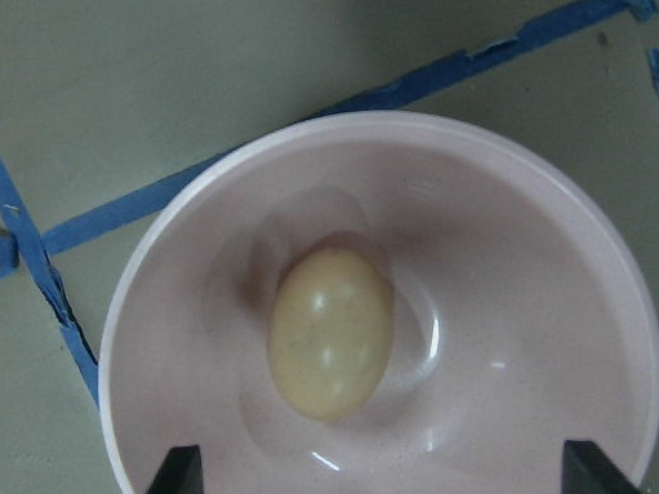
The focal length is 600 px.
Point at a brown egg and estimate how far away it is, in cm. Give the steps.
Position in the image: (329, 334)
Edges: (318, 419), (344, 248)
Apparent size = √((344 − 318)² + (419 − 248)²) = 173 px
True size ≈ 5.8 cm
Distance from the camera = focal length × true size ÷ apparent size = 600 × 5.8 ÷ 173 = 20.1 cm
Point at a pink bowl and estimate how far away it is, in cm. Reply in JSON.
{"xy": [534, 270], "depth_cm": 19.9}
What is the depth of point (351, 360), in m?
0.193
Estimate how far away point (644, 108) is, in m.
0.217
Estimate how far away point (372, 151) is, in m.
0.181
